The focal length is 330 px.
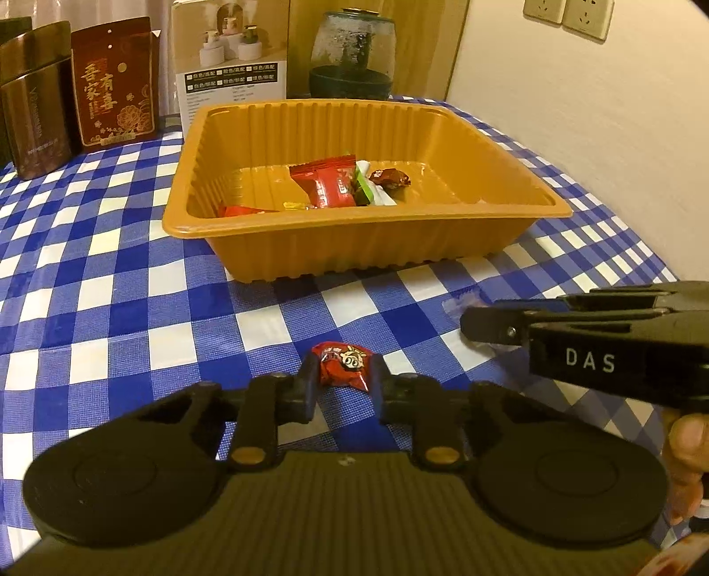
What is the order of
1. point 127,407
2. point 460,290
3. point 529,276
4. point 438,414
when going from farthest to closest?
point 529,276 → point 460,290 → point 127,407 → point 438,414

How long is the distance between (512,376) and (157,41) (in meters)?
0.489

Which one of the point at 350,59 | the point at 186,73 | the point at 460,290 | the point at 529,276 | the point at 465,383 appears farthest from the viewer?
the point at 350,59

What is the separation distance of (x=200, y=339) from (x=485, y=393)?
5.92 inches

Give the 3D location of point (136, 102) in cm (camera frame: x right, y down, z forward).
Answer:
(-25.9, -22.1, 30.6)

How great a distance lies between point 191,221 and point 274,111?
200 mm

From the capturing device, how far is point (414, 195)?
308 mm

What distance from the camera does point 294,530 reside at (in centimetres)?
4.1

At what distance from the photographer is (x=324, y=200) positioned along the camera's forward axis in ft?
0.744

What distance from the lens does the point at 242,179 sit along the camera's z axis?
11.58 inches

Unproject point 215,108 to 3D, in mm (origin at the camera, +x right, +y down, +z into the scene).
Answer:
(-123, -163, 267)

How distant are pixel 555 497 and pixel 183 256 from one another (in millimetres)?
239

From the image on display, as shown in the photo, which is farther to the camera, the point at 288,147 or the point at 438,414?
the point at 288,147

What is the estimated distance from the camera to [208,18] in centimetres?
25.2

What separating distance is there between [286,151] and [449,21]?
1.664ft

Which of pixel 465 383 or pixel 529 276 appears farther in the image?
pixel 529 276

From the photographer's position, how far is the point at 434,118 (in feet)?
1.094

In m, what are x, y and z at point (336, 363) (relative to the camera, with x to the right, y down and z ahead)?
(-0.004, 0.040, 0.153)

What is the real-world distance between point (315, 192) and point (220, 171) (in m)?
0.092

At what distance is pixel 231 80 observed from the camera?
32.0 centimetres

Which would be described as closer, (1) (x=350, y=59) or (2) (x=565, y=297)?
(2) (x=565, y=297)

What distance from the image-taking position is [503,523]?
39 millimetres

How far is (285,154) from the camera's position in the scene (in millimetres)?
315
